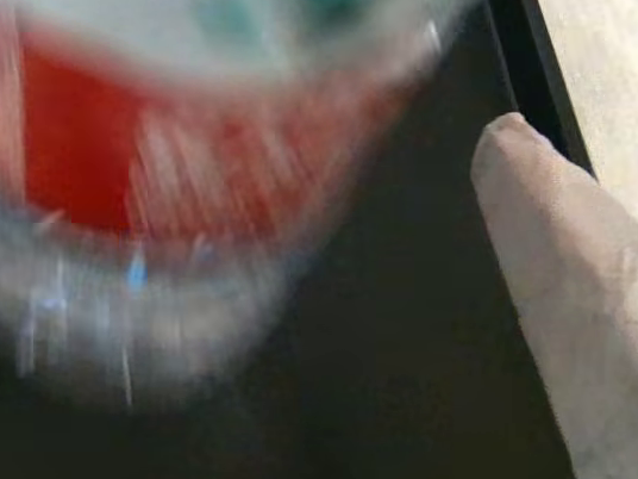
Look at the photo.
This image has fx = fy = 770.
What is the true 3D distance from pixel (1, 473) to pixel (63, 427)? Use a full sentence. -> As the crow flies, pixel (1, 473) to pixel (63, 427) is 0.014 metres.
In this photo, does pixel (445, 247) lie less than 0.3 metres from the point the shot was taken from? (Y/N) -> Y
I'd like to know the distance between pixel (286, 449) and pixel (376, 350). Use a full sentence. -> The direct distance between pixel (286, 449) and pixel (376, 350) works out to 0.029 metres.
What's the depth to pixel (63, 427)? Use a full sentence. -> Pixel (63, 427) sits 0.144 metres from the camera.
In the actual world, pixel (623, 87) is how far from pixel (445, 247)? Use a full sentence. -> The real-world distance between pixel (623, 87) and pixel (445, 247) is approximately 0.082 metres.
More than 0.3 metres between the camera and pixel (286, 449)? (Y/N) -> N
Give me the depth of pixel (1, 473). Use a full sentence. -> Seen from the camera, pixel (1, 473) lies at a depth of 0.137 metres.
What's the distance to pixel (376, 350) from the camera position? Use a full sentence. -> Pixel (376, 350) lies at roughly 0.169 metres from the camera.
